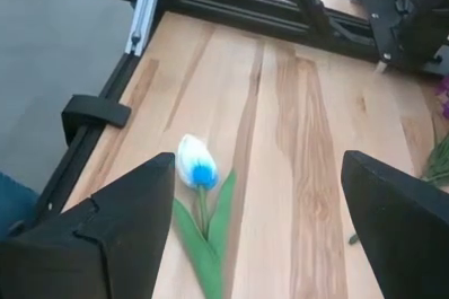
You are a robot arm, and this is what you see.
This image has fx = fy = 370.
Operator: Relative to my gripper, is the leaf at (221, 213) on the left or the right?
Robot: left
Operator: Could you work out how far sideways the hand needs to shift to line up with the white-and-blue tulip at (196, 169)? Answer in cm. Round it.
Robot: Looks like 3 centimeters to the left.
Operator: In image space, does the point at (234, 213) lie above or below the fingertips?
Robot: The point at (234, 213) appears below the fingertips in the shot.
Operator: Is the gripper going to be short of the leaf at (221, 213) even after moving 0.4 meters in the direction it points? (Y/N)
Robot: N
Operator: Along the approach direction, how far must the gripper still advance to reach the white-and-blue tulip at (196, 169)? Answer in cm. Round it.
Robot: Close to 17 centimeters.
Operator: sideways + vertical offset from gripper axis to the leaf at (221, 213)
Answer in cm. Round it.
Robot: Move 1 centimeter to the left and 14 centimeters down.
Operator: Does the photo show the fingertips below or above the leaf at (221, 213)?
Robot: The fingertips appear above the leaf at (221, 213) in the photo.
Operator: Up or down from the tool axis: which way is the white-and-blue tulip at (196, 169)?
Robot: It's down.
